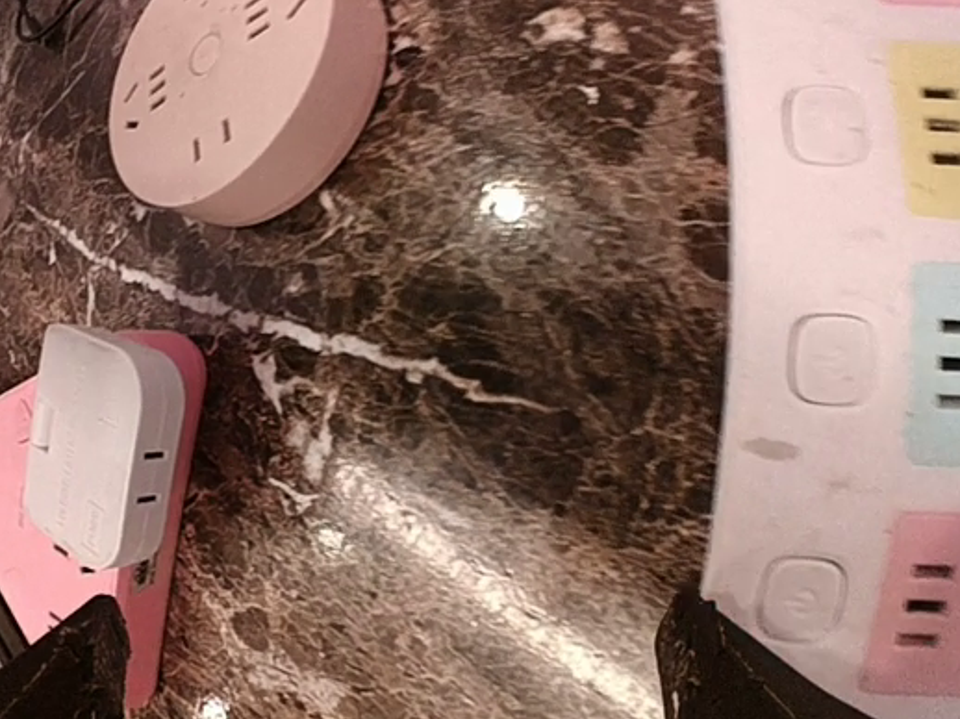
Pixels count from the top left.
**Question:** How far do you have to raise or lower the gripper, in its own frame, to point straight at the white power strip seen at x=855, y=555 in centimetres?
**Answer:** In the eye-in-hand camera, the up/down gap between the gripper's aim and the white power strip seen at x=855, y=555 is 1.6 cm up.

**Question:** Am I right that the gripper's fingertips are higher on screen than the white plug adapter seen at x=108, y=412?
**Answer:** No.

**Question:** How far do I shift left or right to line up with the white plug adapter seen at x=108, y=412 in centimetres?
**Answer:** Compared with the fingertips, the white plug adapter seen at x=108, y=412 sits off to the side by 7.5 cm to the left.

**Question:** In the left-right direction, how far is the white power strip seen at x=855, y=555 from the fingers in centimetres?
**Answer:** With respect to the gripper tips, the lateral displacement of the white power strip seen at x=855, y=555 is 7.8 cm to the right.

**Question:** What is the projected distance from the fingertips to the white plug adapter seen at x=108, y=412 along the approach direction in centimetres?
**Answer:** The axial distance from the jaws to the white plug adapter seen at x=108, y=412 is 6.7 cm.

